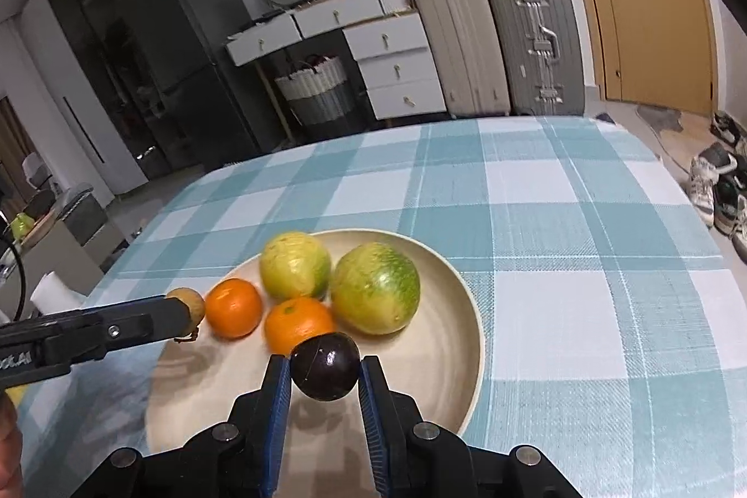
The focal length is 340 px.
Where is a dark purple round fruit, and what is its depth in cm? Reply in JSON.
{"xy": [325, 366], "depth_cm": 11.9}
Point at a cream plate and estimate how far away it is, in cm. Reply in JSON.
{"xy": [460, 301], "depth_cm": 17.1}
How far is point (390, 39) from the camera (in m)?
1.332
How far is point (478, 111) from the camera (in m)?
1.518
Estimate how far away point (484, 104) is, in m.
1.474
